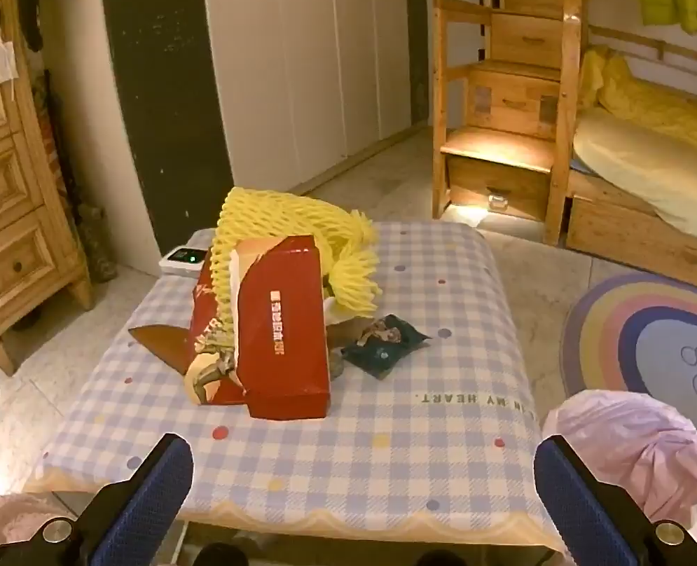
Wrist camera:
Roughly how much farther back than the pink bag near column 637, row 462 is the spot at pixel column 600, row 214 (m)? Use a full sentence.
Seen from the camera, the spot at pixel column 600, row 214 lies further off than the pink bag near column 637, row 462 by about 0.722 meters.
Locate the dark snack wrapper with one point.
column 385, row 340
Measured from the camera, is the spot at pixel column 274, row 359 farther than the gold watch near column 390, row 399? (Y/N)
I can't find the gold watch in this picture.
